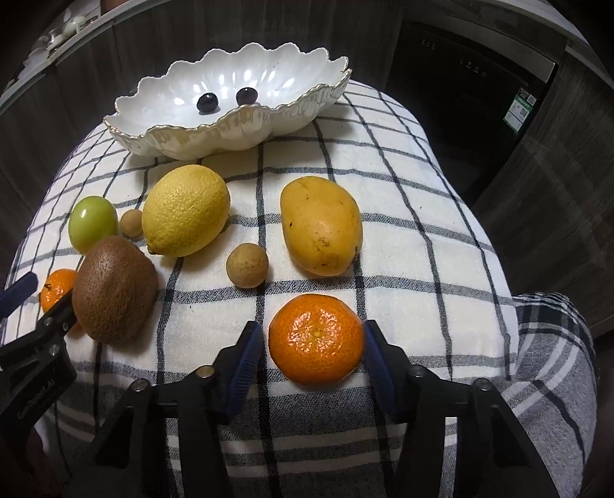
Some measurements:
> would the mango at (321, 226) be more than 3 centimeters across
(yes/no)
Yes
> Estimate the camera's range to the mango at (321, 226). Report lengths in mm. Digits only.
125
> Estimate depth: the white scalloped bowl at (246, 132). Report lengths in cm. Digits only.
15.1
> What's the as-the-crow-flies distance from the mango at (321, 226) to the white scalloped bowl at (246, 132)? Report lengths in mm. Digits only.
97
